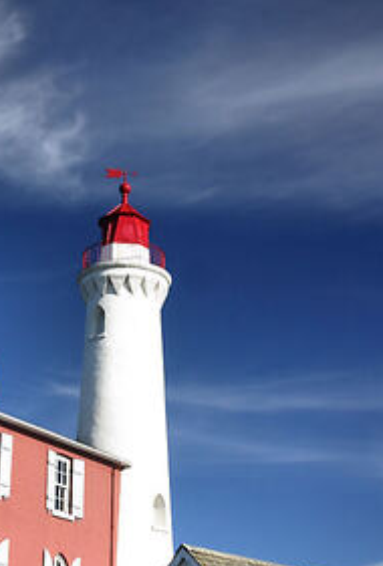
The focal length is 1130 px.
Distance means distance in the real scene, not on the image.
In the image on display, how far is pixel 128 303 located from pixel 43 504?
8.02 metres

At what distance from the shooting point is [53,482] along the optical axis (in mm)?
31382

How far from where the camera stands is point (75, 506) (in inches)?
1257

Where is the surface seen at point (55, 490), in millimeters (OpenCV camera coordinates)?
(-3842, 5869, 31456)

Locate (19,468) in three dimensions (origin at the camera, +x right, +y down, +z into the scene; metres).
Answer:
(-4.64, 5.00, 30.00)

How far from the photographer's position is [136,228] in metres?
37.7

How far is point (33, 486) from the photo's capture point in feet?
100.0

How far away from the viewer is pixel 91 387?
1398 inches

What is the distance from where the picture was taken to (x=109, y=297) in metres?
36.3

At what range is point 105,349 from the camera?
35.7 meters

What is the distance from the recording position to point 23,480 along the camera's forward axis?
1184 inches

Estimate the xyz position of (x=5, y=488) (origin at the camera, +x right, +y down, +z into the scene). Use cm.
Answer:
(-491, 541, 2922)

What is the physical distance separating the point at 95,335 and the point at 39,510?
7267 millimetres

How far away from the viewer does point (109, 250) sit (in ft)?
121
